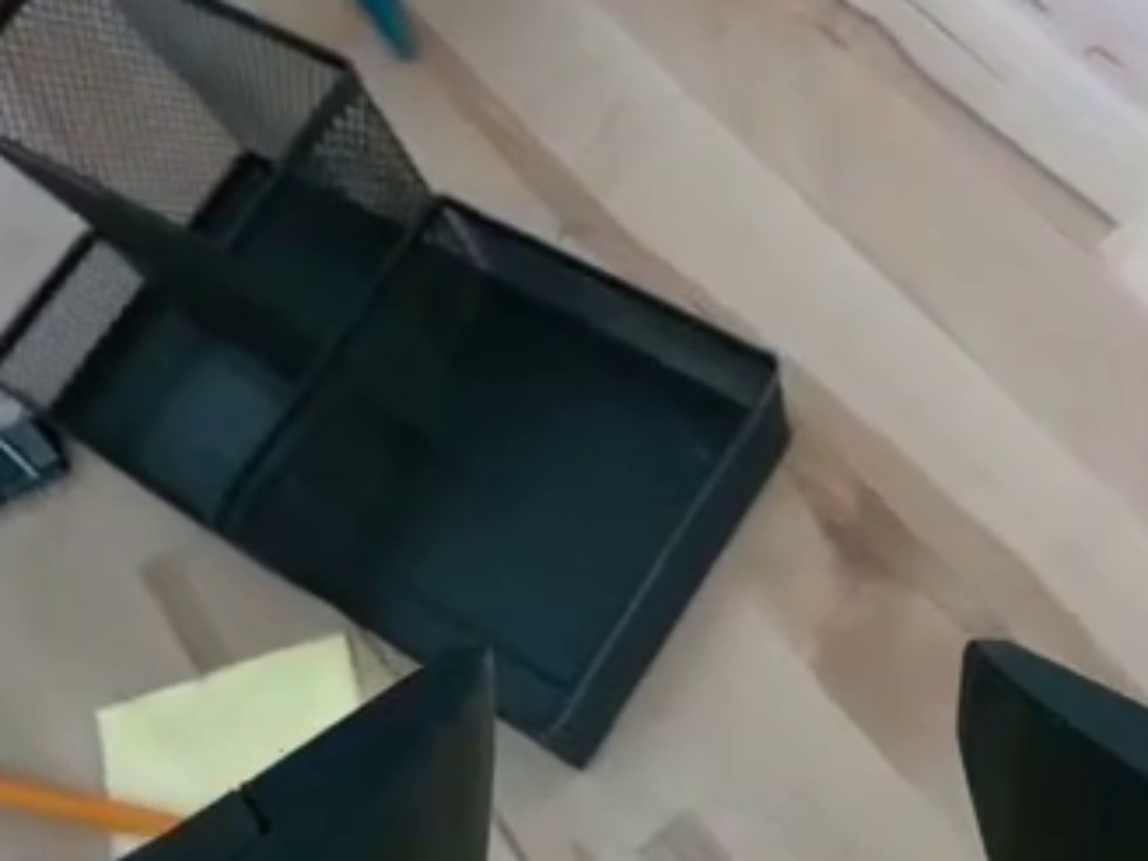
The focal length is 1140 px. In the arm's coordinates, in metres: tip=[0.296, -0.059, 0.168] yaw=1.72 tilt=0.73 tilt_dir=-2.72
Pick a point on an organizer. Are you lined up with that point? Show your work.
Organizer: at (456, 428)
Going straight down, the gripper lands at: (858, 826)
Gap right in the image ≈ -0.107 m
Gap up in the image ≈ 0.111 m
Image right, in the arm's axes = (cos(yaw), sin(yaw)) = (cos(1.72), sin(1.72)) = (-0.149, 0.989)
Image up, in the arm's axes = (-sin(yaw), cos(yaw)) = (-0.989, -0.149)
Move = gap right · image right + gap up · image up = -0.107 · (-0.149, 0.989) + 0.111 · (-0.989, -0.149) = (-0.094, -0.122) m
Target = tip + move = (0.296, -0.059) + (-0.094, -0.122) = (0.202, -0.181) m
Length of the move = √((-0.094)² + (-0.122)²) = 0.154 m
Lined up (within 0.02 m)? 0.154 ≥ 0.02, so no
